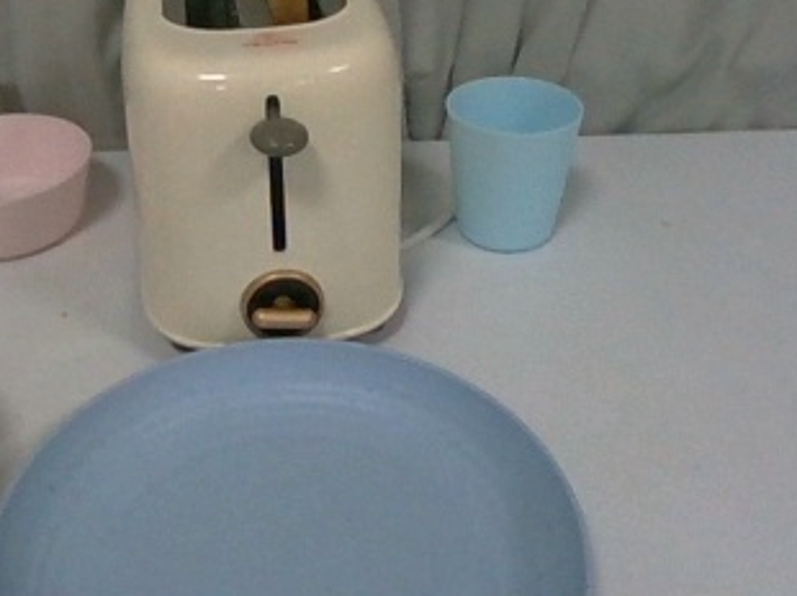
> How wide does the hand have to open to take the blue cup? A rough figure will do. Reply in plain English.
7 centimeters or so.
> Depth of the blue plate from the viewer? A rough figure will do. Reply in plain English.
Its depth is about 40 centimeters.
> How big is the blue cup along its longest side? A rough figure will do. Reply in plain English.
Maybe 11 centimeters.
> Say the depth of the cream toaster. A rough figure will do. Reply in plain English.
It's about 45 centimeters away.
